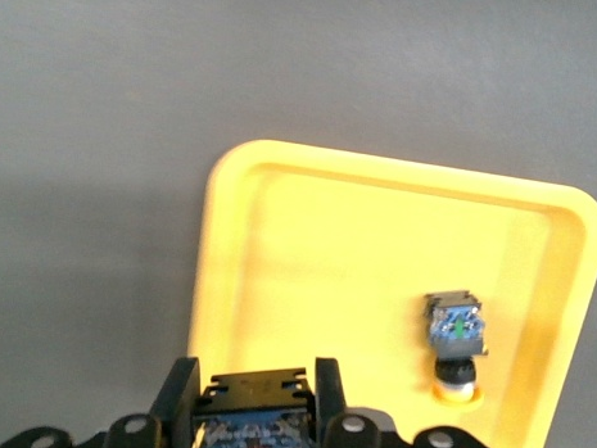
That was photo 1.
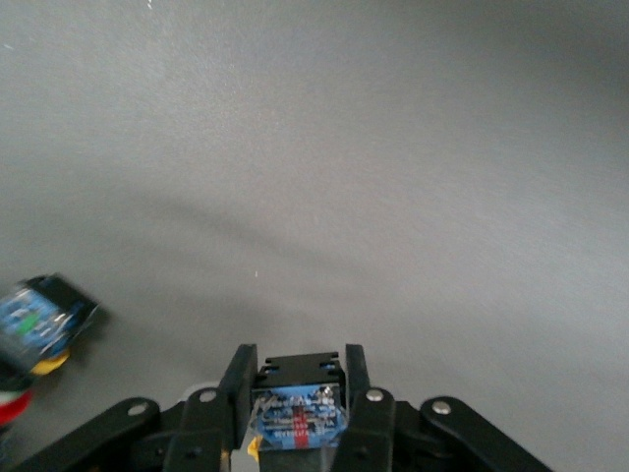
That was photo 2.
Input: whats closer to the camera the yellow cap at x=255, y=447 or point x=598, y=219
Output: the yellow cap at x=255, y=447
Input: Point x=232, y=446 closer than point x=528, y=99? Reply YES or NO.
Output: YES
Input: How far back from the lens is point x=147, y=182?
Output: 22.2 centimeters
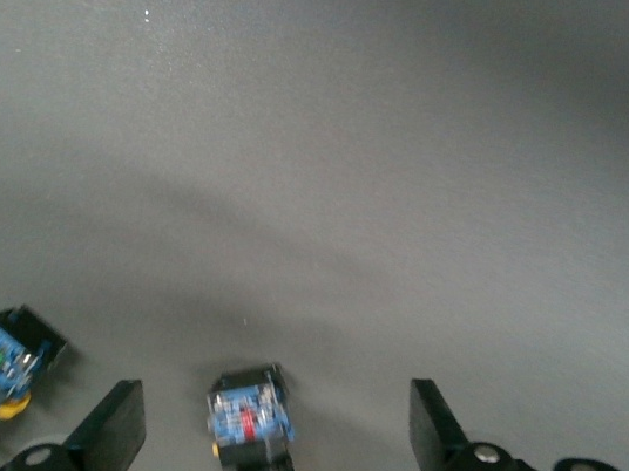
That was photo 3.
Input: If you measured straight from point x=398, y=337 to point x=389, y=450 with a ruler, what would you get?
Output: 6.1 centimeters
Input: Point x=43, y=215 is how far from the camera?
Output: 23.4 centimeters
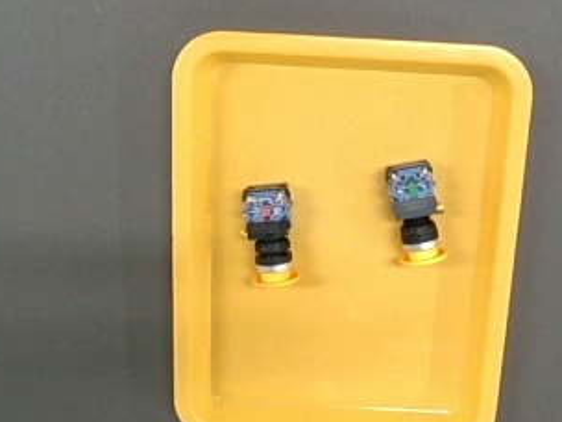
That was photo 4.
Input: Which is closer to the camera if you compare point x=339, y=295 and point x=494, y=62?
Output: point x=494, y=62
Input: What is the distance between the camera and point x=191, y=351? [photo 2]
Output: 23.1 centimeters
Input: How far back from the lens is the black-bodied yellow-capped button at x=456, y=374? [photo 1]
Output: 35.7 centimeters
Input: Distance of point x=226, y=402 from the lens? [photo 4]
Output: 62.4 centimeters
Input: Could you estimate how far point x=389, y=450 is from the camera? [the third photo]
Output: 24.0 centimeters
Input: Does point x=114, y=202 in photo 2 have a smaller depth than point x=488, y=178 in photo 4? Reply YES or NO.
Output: YES
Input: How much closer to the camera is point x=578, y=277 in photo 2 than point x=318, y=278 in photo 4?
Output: 37.0 centimeters
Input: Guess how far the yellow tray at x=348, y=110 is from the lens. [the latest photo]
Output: 55.6 centimeters
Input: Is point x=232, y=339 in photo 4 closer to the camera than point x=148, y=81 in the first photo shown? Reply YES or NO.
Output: NO
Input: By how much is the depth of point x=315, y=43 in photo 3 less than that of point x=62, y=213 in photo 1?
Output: 13.3 centimeters
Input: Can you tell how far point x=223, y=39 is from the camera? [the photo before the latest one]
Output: 22.4 centimeters
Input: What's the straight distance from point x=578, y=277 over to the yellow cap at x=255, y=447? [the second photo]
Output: 20.1 centimeters
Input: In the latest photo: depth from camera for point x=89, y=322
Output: 62.0 centimeters
